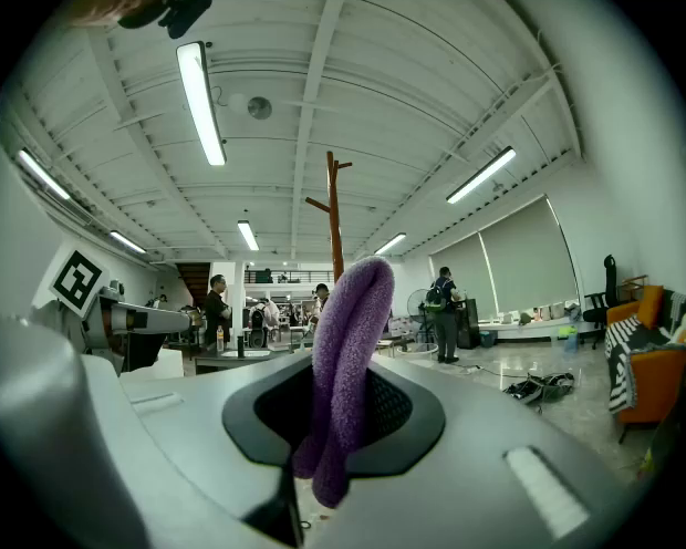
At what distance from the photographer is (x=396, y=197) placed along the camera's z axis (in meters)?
2.572

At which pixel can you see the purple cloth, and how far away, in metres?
[344,349], 0.082 metres

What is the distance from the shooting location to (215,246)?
3.235m

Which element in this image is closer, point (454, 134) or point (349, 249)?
point (454, 134)

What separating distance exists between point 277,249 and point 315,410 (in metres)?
4.453

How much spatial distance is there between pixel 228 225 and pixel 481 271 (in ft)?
17.757

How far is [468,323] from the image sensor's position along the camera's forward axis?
9.315 ft

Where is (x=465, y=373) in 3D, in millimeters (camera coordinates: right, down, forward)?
(1674, 1359, 1824)

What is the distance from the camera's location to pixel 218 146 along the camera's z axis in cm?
107.1

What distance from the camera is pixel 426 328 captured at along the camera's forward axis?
3478 millimetres

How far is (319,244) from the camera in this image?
13.370 feet

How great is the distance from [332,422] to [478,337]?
4103mm

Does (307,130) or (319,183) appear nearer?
(307,130)

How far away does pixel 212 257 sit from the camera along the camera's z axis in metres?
3.624

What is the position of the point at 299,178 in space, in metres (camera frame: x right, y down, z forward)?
(-0.536, -1.182, 1.861)

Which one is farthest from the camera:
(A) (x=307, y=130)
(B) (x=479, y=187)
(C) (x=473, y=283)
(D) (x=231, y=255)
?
(D) (x=231, y=255)

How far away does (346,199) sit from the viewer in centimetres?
256.4

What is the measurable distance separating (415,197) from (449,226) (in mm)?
1735
